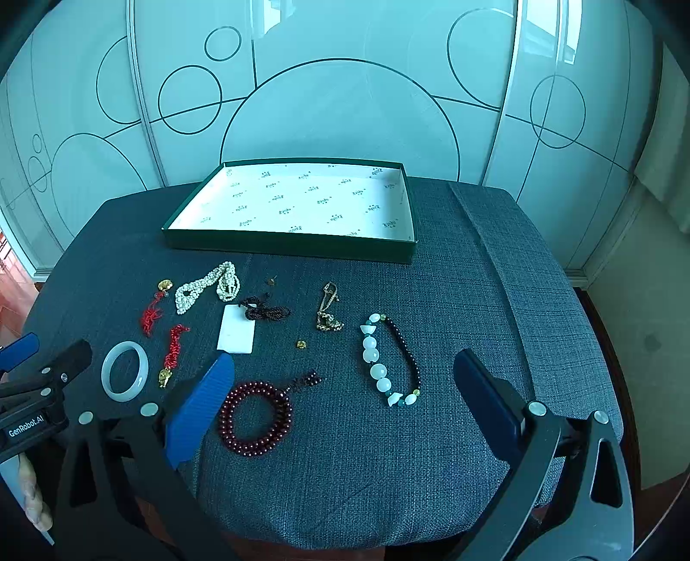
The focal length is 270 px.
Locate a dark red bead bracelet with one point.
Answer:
(255, 417)

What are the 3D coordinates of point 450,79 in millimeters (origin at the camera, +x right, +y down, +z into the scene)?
(185, -350, 341)

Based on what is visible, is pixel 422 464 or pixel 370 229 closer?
pixel 422 464

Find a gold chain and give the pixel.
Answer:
[328,313]

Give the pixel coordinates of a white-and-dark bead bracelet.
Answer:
[390, 359]

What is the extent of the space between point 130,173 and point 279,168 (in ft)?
1.34

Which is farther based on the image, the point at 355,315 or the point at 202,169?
the point at 202,169

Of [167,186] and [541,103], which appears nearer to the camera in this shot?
[541,103]

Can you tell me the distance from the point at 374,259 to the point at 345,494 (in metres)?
0.24

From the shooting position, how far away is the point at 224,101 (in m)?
0.37

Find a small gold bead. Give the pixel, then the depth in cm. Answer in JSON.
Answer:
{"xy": [301, 343], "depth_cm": 23.1}

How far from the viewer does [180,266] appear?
29.4cm

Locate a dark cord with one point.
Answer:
(265, 310)

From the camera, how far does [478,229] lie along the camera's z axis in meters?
0.36

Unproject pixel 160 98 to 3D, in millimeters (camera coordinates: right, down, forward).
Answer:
(-362, -353, 331)

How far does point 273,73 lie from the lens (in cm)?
33.8

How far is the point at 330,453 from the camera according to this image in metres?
0.17

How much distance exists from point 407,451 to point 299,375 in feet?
0.36

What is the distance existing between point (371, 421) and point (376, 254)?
6.92 inches

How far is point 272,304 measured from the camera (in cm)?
26.1

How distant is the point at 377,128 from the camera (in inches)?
16.74

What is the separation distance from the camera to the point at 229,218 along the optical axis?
0.36 metres

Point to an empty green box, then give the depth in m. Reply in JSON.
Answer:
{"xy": [292, 247], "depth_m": 0.296}
